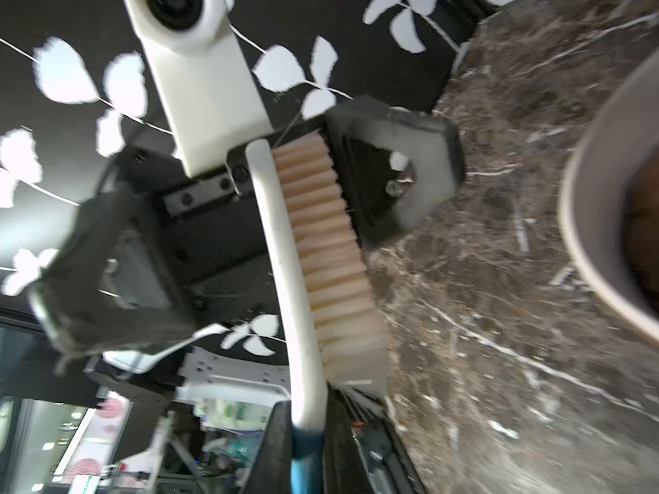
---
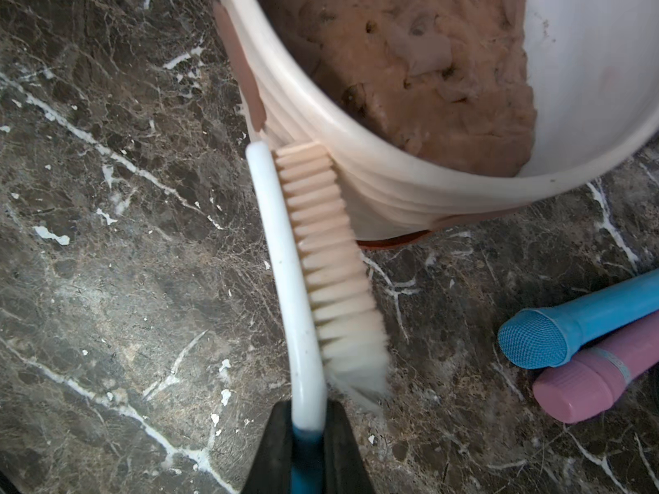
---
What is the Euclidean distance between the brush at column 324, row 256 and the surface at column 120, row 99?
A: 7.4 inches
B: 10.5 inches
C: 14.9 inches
B
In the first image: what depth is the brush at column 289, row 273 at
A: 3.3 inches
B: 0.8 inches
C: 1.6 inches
A
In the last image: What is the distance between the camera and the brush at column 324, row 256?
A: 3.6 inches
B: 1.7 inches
A
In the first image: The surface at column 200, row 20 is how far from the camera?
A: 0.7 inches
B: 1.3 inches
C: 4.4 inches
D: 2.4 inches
C
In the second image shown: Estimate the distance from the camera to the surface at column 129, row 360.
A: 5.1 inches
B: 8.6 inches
B
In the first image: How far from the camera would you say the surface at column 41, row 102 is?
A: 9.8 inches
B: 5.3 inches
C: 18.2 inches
C
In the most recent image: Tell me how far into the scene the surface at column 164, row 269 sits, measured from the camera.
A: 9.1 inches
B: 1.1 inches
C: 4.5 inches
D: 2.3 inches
A
